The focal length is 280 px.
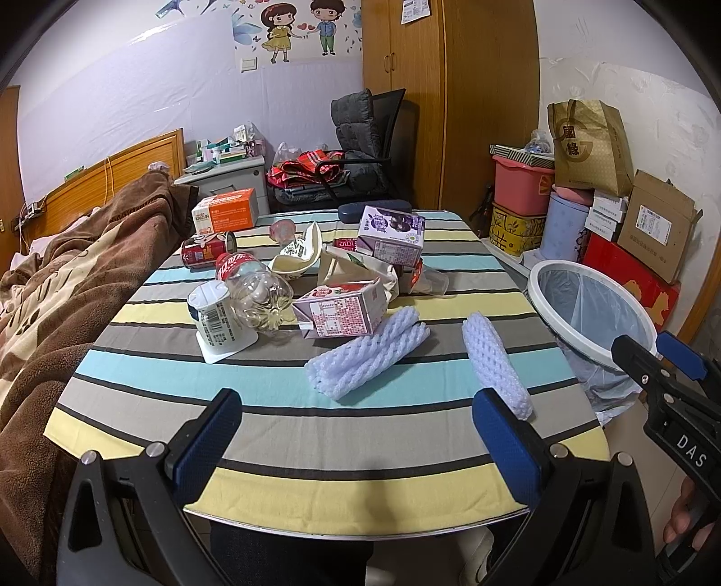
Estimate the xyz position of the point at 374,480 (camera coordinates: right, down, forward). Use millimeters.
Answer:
(11, 109, 155)

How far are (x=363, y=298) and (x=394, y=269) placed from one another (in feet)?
0.353

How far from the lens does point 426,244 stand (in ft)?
1.401

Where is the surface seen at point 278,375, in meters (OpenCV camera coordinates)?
(-0.067, 0.056, 0.227)

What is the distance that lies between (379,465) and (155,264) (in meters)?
0.824

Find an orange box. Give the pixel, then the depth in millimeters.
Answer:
(225, 212), 474 millimeters

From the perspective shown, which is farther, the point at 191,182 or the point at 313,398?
the point at 191,182

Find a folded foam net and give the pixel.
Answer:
[365,354]

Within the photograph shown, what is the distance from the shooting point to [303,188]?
90.2cm

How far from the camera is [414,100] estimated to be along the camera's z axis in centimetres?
84.0

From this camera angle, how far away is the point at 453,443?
173mm

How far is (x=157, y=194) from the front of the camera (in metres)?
0.786

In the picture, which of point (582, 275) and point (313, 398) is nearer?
point (313, 398)

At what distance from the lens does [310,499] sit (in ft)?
0.472

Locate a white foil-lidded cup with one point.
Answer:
[216,317]

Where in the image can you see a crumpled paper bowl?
(297, 256)

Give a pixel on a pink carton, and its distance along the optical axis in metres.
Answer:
[340,310], 0.220 metres

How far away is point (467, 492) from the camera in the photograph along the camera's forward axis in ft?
0.465

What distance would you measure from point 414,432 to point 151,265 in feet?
2.621

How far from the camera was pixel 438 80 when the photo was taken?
26.39 inches

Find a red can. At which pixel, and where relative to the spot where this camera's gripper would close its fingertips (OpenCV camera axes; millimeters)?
(207, 249), offset (-219, -126, 230)

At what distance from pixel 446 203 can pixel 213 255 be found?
87.5 centimetres

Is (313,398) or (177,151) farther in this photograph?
(177,151)
